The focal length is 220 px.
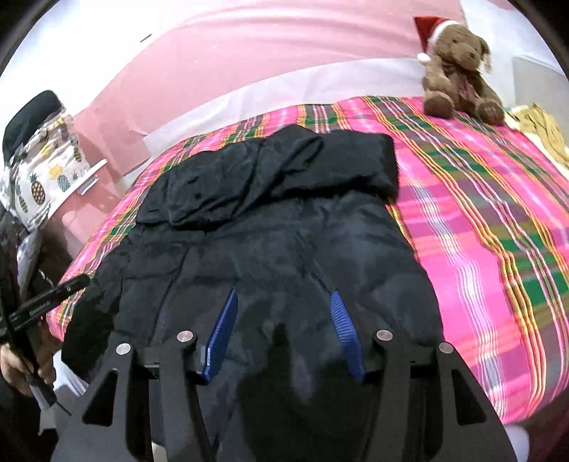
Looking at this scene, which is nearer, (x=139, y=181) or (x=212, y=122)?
(x=139, y=181)

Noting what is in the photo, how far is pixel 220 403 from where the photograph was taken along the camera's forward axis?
0.401ft

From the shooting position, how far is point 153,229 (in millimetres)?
347

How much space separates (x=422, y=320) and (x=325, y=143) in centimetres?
27.9

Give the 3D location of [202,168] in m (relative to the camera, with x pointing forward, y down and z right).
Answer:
(0.326, -0.113, -0.129)

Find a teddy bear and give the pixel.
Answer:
(459, 68)

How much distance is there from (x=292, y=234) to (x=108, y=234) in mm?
571

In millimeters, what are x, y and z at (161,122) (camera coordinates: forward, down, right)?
(889, -599, -622)

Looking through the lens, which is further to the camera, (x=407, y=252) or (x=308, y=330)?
(x=407, y=252)

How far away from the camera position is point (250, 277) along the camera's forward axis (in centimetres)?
20.7

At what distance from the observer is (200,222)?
0.975 feet

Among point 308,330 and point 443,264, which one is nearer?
point 308,330

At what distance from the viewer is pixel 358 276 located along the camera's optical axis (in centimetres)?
17.4

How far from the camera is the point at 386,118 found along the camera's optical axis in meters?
0.546

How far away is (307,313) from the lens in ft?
0.556

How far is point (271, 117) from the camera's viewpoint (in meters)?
0.766

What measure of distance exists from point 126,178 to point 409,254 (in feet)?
5.181

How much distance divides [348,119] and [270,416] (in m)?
0.724
